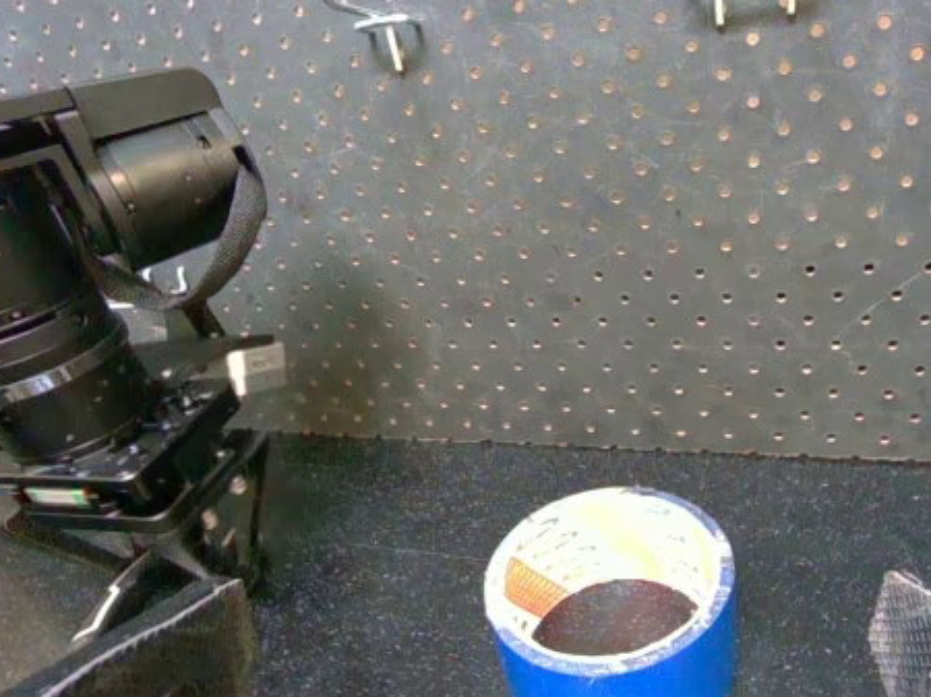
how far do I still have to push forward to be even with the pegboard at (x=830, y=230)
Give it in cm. Around 23.4 centimeters.
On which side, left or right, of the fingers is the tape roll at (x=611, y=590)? Right.
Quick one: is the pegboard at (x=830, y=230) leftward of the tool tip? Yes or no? No.
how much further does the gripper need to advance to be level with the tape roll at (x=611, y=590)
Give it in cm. Around 12.7 centimeters.
